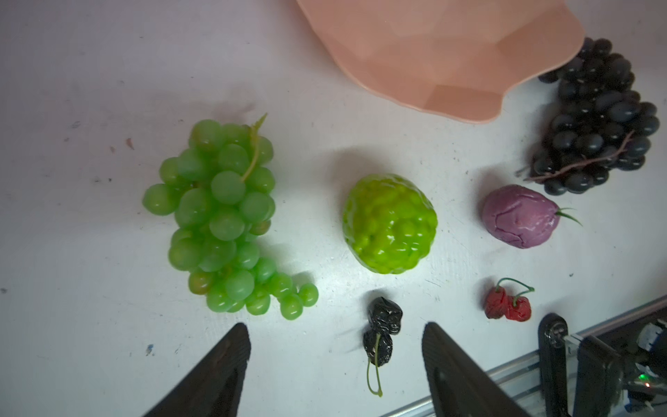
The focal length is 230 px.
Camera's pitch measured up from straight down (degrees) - 14 deg
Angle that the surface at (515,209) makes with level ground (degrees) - 51 deg
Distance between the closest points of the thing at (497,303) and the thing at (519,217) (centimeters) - 5 cm
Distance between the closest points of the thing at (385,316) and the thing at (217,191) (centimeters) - 5 cm
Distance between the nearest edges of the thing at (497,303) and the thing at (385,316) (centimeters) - 10 cm
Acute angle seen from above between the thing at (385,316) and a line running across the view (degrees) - 73 deg
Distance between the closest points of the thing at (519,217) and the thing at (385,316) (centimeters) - 11 cm
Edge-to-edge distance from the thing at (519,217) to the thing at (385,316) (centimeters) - 11 cm
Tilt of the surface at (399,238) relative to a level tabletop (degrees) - 13 deg
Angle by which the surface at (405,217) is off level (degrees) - 16 deg
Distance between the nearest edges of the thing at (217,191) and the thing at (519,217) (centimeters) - 17 cm
